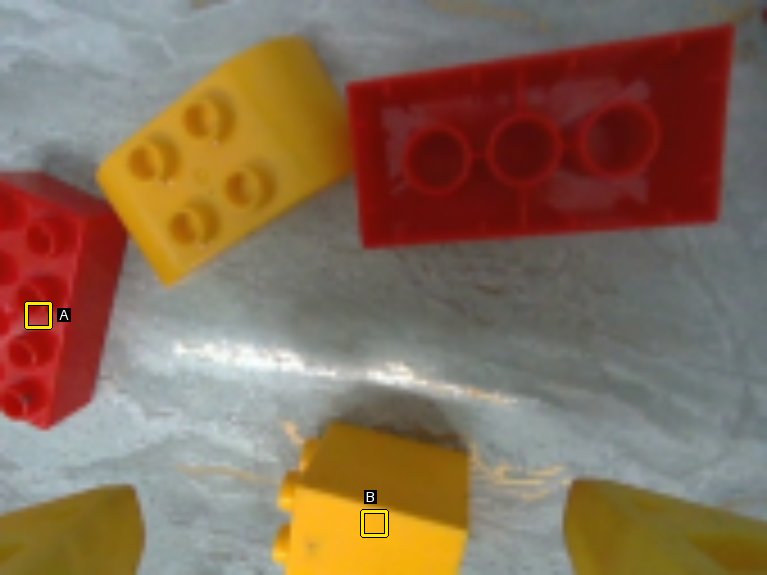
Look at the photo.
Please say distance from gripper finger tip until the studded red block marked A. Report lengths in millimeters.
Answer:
92 mm
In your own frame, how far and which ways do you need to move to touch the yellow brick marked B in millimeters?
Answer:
right: 5 mm, down: 16 mm, forward: 12 mm
